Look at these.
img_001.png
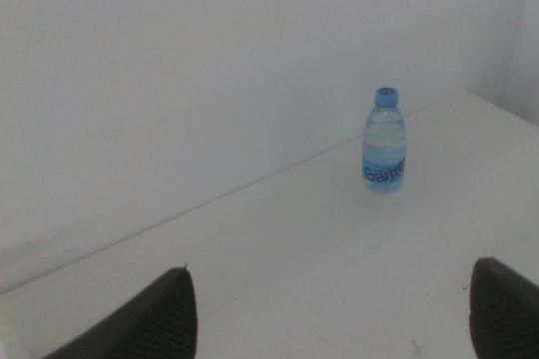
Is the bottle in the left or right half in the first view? right
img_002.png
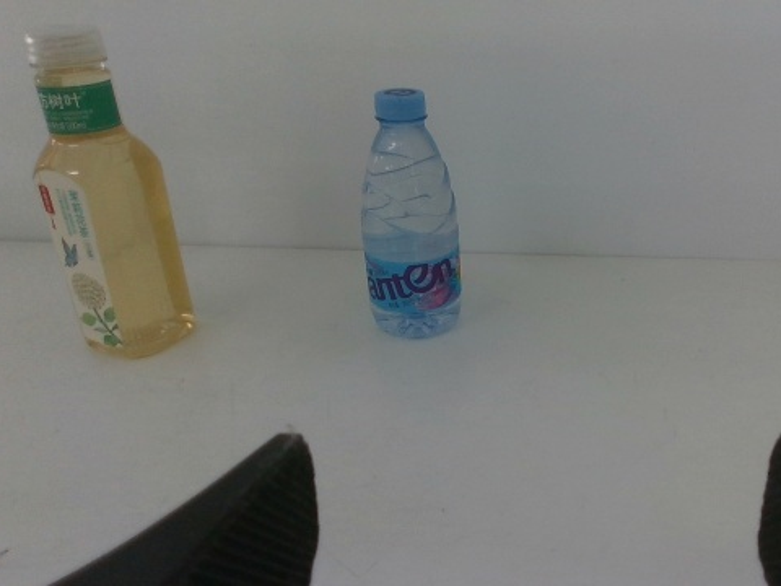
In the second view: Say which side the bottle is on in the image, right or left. left
